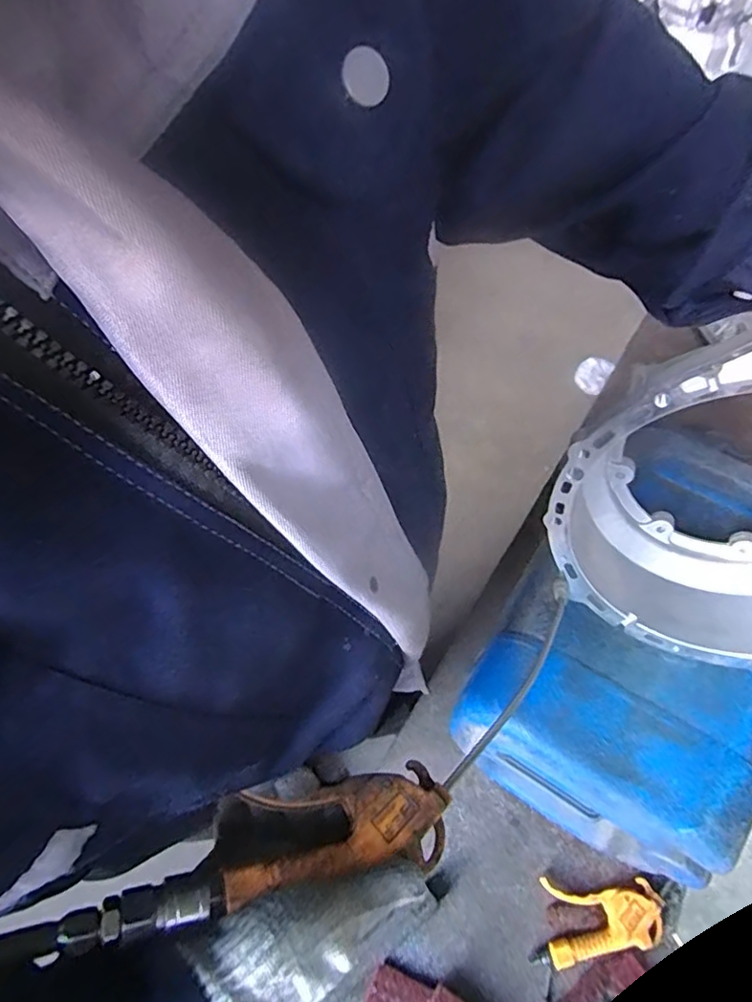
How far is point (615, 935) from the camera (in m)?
0.642
